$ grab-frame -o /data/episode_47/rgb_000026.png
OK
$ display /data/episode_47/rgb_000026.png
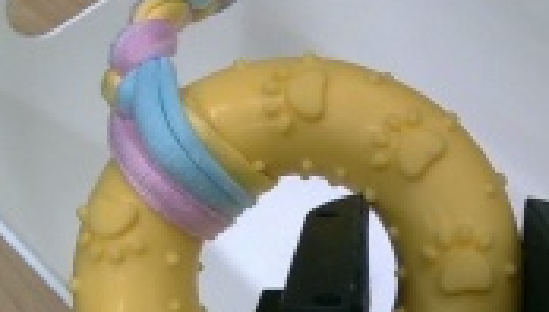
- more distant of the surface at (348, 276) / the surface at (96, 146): The surface at (96, 146).
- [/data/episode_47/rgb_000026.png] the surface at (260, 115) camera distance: 10.0 centimeters.
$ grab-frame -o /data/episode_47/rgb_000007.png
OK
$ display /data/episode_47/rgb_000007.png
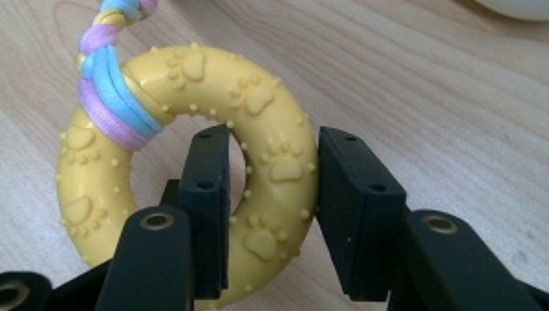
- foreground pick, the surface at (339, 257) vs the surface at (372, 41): The surface at (339, 257).
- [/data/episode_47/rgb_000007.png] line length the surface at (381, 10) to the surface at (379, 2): 0.4 centimeters.
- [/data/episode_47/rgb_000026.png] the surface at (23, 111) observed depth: 27.2 centimeters.
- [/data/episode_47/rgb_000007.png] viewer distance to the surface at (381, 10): 16.3 centimeters.
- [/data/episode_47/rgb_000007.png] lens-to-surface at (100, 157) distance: 9.0 centimeters.
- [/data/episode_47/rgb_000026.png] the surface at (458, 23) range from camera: 27.2 centimeters.
